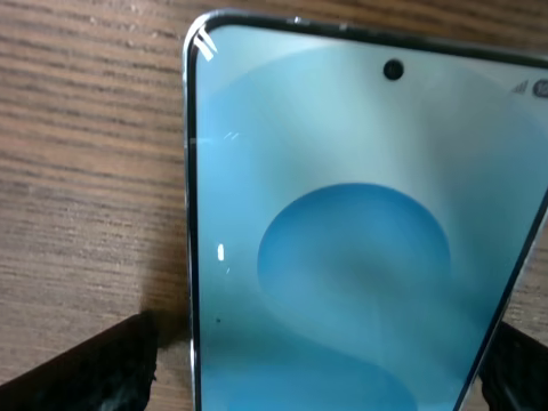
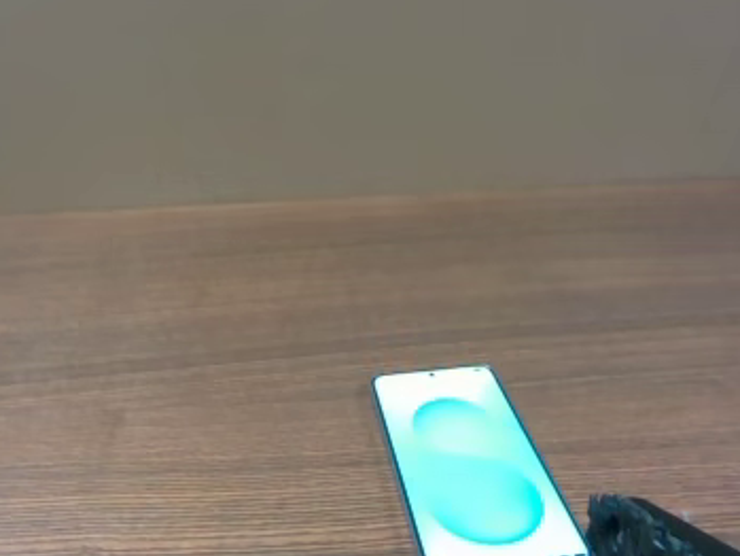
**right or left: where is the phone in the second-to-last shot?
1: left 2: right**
2

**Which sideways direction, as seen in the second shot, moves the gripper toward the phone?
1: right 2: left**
1

